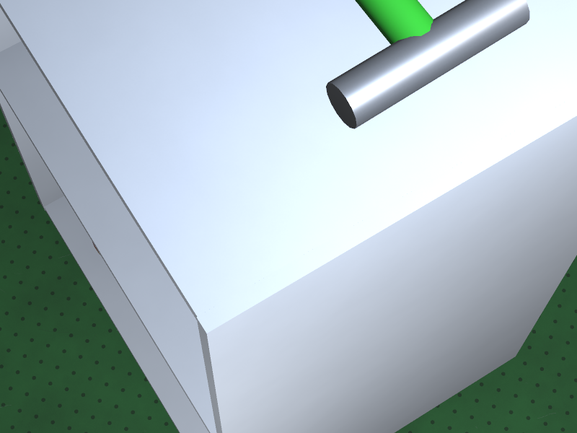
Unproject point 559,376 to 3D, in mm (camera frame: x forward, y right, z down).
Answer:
(1221, 255, 150)

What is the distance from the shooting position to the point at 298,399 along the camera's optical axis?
853mm

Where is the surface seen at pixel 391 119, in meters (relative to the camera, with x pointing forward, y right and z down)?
(0.666, 0.053, -0.050)

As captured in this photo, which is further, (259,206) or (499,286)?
(499,286)

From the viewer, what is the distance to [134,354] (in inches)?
47.84

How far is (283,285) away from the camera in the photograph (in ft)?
2.067

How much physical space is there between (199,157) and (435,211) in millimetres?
124

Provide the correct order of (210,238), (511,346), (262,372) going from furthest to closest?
(511,346) > (262,372) > (210,238)

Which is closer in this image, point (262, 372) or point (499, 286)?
point (262, 372)

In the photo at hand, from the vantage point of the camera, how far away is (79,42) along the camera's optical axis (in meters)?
0.681

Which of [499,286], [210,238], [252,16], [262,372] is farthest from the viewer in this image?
[499,286]

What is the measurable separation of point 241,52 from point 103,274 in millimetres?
603

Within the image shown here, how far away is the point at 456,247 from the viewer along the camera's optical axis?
753 mm

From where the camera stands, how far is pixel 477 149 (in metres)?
0.660

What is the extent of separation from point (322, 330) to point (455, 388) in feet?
1.563

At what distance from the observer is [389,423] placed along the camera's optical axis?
44.87 inches

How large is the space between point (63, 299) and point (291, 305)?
2.047 feet

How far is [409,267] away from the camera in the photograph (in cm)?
73.1

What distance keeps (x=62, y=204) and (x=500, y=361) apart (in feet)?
1.474

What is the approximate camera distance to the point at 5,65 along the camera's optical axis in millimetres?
1004

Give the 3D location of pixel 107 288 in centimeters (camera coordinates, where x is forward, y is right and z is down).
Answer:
(124.0, -17.3, 6.9)

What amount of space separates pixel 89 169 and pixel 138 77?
0.307m

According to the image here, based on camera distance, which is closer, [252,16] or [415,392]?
[252,16]
